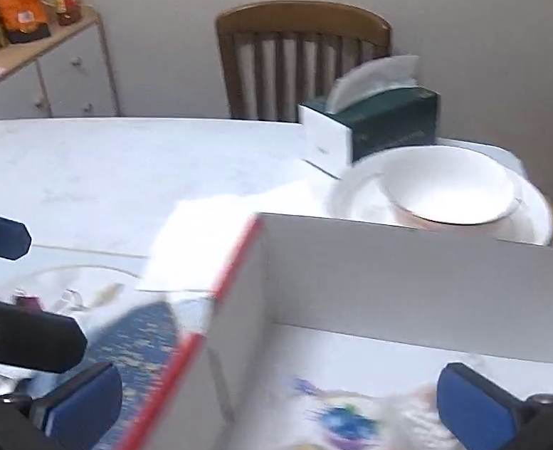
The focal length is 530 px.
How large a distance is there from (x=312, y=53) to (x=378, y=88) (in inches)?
29.52

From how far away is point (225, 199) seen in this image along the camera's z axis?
0.574 metres

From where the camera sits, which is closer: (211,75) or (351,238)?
(351,238)

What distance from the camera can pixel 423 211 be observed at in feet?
1.448

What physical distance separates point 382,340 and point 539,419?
326 millimetres

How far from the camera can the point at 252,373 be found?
0.382 meters

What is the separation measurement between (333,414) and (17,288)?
1.161ft

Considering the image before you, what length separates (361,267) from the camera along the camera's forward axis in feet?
1.197

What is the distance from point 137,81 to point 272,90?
0.406 meters

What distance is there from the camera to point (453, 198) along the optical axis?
438 mm

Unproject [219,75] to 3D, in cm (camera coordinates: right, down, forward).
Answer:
(-15.5, -40.7, 139.9)

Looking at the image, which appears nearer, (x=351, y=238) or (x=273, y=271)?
(x=351, y=238)

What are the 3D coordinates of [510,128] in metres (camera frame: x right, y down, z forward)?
(0.613, -0.257, 1.283)

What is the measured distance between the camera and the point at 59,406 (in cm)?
9.4

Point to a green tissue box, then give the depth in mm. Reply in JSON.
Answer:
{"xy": [371, 122], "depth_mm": 555}

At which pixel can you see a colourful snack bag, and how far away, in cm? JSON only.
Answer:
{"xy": [343, 443], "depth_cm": 28.3}

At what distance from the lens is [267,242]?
37.6cm

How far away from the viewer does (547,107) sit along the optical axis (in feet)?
3.988

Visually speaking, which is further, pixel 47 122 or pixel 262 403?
pixel 47 122
